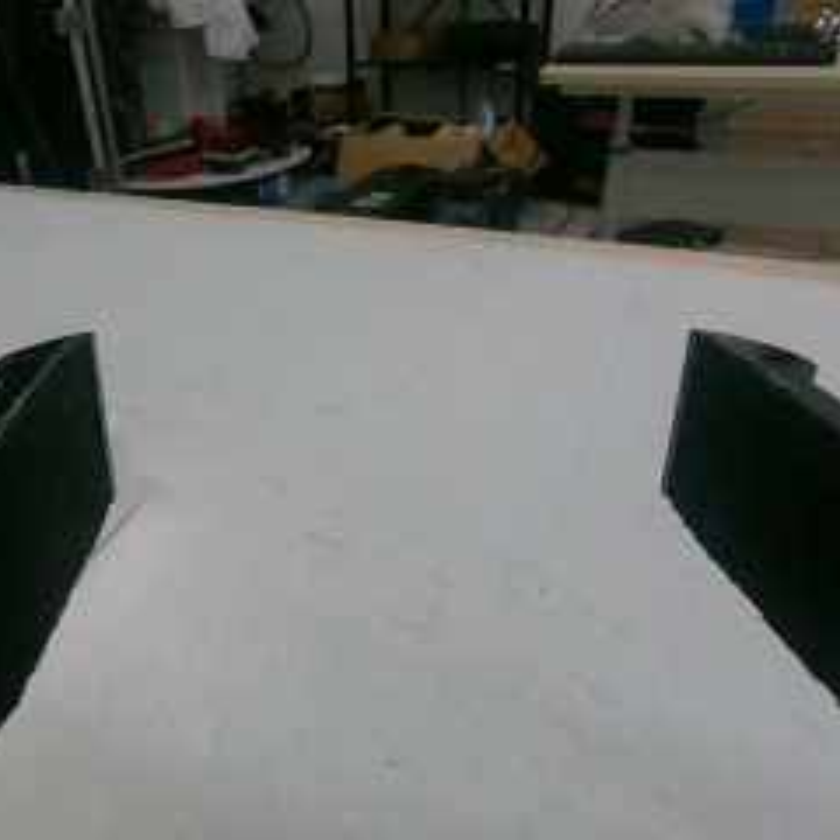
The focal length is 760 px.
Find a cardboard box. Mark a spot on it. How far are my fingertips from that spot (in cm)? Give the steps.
Where the fingertips would meet: pixel (388, 462), depth ≈ 11.2 cm
Cardboard box: pixel (397, 138), depth ≈ 261.9 cm
Ahead = object depth − fingertip depth = 261.9 − 11.2 = 250.7 cm
Right of the fingertips ≈ 22.8 cm
Down from the fingertips ≈ -97.2 cm
Distance = √(ahead² + right² + down²) = √(250.7² + 22.8² + (-97.2)²) = 269.8 cm
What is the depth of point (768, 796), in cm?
14.9
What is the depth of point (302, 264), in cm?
41.6
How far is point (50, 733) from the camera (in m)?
0.169
